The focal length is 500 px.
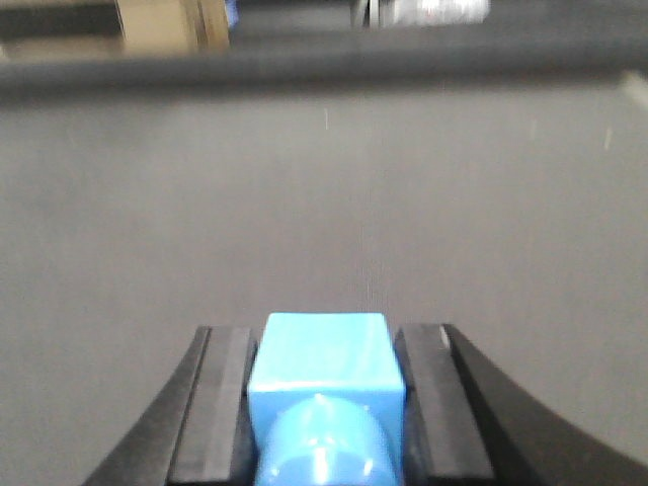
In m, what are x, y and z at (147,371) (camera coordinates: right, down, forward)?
(-0.145, 0.119, 0.415)

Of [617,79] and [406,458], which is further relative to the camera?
[617,79]

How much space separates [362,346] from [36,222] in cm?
61.0

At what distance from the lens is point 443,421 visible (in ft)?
0.272

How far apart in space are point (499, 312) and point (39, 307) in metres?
0.429

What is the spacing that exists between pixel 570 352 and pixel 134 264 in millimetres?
420

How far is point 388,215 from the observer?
1.897 ft

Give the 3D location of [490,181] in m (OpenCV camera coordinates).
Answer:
(0.207, -0.056, 0.622)

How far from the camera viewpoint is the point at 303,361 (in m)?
0.097

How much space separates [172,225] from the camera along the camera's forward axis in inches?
22.98

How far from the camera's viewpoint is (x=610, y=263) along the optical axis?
19.17 inches

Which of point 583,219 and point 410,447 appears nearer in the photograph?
point 410,447

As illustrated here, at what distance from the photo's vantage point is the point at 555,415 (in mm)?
77

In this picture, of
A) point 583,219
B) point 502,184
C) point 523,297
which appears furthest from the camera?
point 502,184

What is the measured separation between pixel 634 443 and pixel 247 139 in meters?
0.594

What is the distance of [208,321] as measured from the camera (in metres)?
0.457

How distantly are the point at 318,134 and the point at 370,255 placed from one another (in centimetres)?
29.2

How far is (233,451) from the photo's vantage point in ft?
0.249

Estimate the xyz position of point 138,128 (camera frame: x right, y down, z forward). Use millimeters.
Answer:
(-294, -157, 800)

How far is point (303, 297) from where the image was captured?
47.7 centimetres

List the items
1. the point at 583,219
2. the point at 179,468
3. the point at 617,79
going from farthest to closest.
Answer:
the point at 617,79 → the point at 583,219 → the point at 179,468

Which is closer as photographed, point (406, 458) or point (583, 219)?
point (406, 458)

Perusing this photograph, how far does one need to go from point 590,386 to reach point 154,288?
0.391 meters
